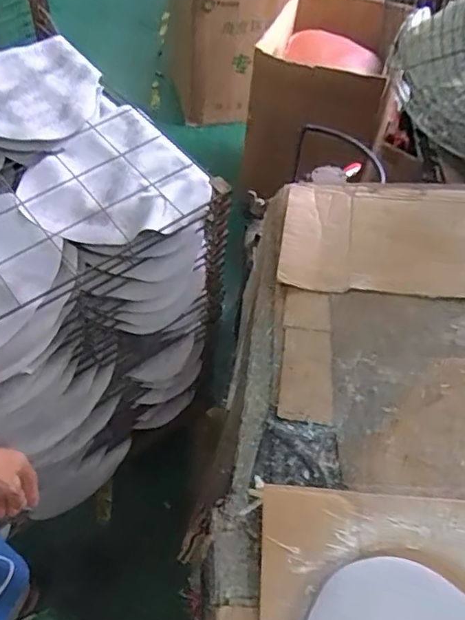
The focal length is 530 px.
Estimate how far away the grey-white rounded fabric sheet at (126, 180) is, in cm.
94.4
